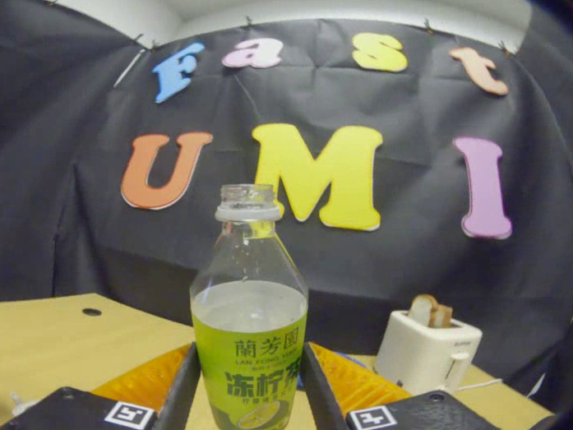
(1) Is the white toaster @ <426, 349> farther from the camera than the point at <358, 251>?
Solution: no
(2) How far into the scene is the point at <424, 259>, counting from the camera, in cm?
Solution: 55.7 cm
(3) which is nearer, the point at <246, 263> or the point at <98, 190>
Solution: the point at <246, 263>
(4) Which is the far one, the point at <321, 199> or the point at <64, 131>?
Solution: the point at <64, 131>
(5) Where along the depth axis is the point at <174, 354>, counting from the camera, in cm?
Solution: 10.9 cm
